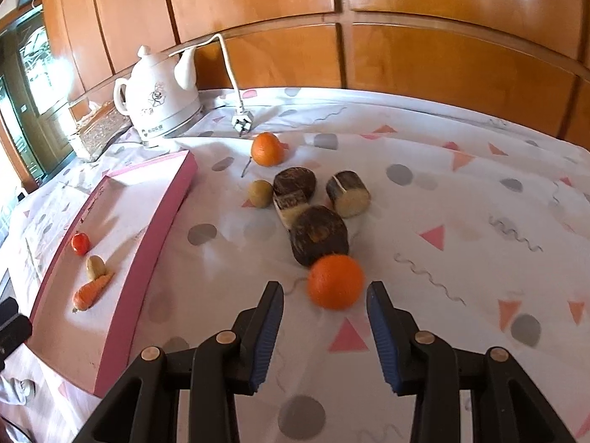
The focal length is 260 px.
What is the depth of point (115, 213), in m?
0.273
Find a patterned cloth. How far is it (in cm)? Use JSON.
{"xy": [477, 220], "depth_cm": 22.4}
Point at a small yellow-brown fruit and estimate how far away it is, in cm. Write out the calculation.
Location: (260, 192)
Edge pixels: (260, 179), (260, 208)
Span in the image = 208 - 179 = 29 px
Actual span ≈ 2.8 cm
Distance = focal length · actual span / span in the image = 260 · 2.8 / 29 = 25.1 cm
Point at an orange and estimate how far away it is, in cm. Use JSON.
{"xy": [336, 281], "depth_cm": 16.3}
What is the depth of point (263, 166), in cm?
29.9
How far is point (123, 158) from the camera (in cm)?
40.3
